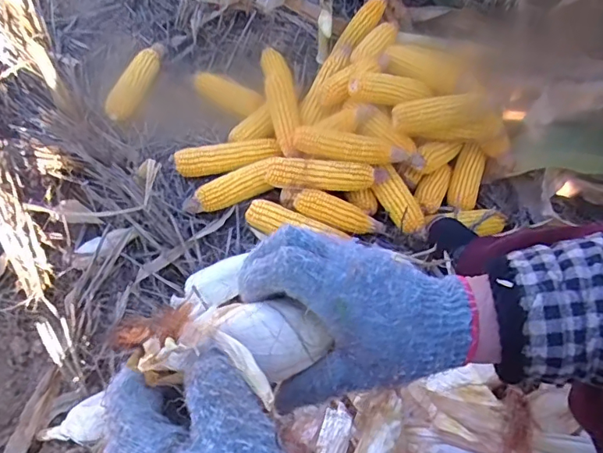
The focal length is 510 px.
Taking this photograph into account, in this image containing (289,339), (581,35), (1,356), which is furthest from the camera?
(581,35)

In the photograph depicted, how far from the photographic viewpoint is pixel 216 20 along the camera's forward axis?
1253mm

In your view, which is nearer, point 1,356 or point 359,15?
point 1,356

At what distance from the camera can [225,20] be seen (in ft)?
4.124

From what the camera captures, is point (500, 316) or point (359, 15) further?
point (359, 15)

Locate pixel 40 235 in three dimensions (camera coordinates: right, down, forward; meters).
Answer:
(-0.431, 0.015, 0.851)

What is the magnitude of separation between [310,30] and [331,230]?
0.630 meters

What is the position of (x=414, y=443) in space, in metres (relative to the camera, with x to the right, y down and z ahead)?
(0.132, 0.252, 0.588)

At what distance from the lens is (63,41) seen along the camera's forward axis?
4.277ft

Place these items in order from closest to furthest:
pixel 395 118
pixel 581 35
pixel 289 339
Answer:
pixel 289 339
pixel 395 118
pixel 581 35

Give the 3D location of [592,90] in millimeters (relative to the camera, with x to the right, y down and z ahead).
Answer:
(524, -244, 899)

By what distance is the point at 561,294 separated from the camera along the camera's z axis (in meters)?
0.323

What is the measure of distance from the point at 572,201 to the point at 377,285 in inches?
33.03

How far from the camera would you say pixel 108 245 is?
92.9 centimetres

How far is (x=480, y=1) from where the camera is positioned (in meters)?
1.154

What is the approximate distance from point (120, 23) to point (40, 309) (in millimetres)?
838

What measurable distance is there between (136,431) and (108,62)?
1.200 meters

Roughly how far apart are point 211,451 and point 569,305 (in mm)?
236

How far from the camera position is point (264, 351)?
0.986 ft

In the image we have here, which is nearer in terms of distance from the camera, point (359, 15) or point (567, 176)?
point (567, 176)

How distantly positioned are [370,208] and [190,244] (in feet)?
1.108

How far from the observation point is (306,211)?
2.997ft

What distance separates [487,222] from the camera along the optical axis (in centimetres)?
94.4
